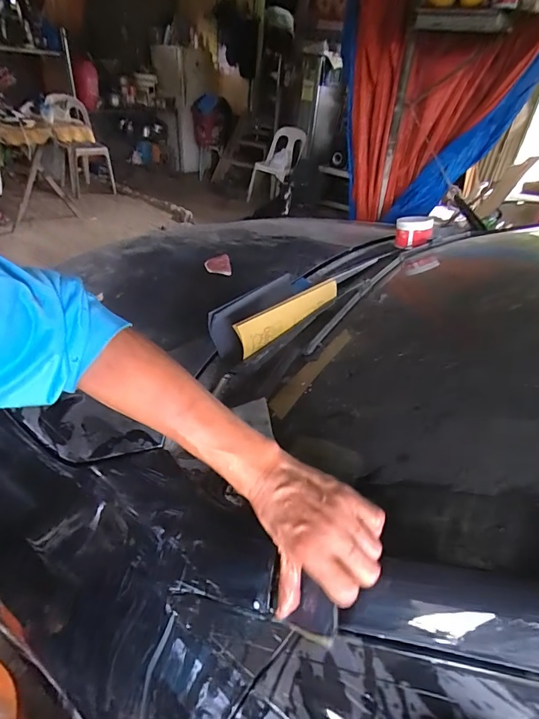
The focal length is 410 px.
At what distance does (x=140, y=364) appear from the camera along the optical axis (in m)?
0.363

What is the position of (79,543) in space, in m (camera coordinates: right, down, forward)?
(-0.252, 0.244, 0.544)

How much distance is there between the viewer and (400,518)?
387 millimetres

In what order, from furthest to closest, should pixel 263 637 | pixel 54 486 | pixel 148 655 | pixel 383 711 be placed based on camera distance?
pixel 54 486 → pixel 148 655 → pixel 263 637 → pixel 383 711

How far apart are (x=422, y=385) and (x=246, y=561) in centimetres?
30.8

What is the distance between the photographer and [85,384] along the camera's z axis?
364mm

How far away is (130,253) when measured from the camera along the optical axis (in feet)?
3.992

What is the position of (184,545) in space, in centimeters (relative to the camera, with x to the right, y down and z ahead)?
(-9.3, 20.5, 45.1)

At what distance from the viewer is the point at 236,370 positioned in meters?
0.679

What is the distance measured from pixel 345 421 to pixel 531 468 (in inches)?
8.29

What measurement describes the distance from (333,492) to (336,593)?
7.8 centimetres

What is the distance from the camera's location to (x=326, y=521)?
0.337 m

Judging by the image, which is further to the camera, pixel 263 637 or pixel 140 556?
pixel 140 556

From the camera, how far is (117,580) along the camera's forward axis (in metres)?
0.504

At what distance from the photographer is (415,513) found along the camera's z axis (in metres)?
0.387

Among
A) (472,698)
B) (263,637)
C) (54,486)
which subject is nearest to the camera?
(472,698)

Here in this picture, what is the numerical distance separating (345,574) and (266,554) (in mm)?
105

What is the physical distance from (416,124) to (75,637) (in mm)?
2834

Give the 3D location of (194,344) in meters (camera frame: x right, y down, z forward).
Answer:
(-0.136, -0.028, 0.745)

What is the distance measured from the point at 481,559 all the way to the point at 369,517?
92 mm

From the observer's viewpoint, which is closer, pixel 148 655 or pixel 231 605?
pixel 231 605

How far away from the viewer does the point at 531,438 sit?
1.342 feet
